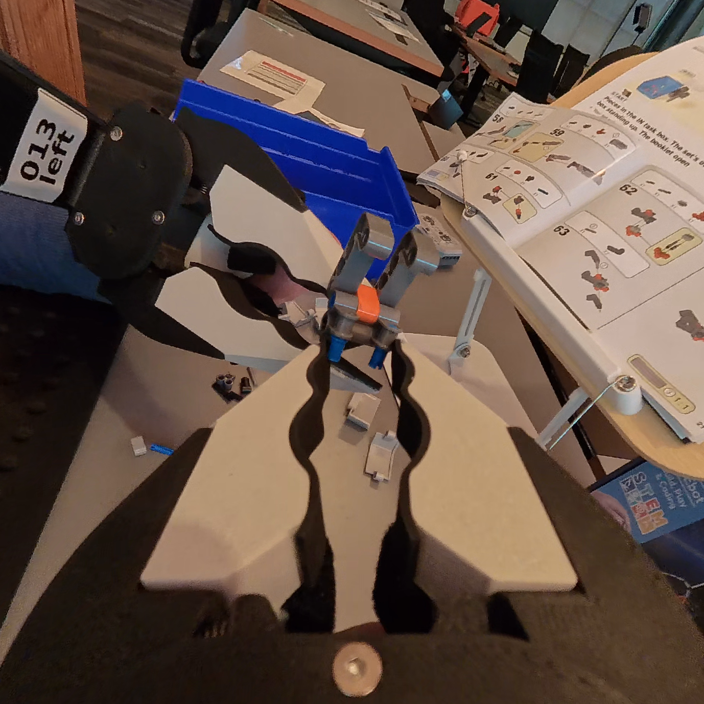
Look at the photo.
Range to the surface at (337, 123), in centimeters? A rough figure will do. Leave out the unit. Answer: 104
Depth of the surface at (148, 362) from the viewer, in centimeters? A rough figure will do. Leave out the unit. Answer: 36
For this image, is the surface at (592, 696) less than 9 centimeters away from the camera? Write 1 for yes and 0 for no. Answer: 1
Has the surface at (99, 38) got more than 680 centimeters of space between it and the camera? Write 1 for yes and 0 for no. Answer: 0
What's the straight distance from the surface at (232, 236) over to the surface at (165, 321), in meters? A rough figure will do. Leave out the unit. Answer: 0.05
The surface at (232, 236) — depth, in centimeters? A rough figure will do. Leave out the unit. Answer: 17
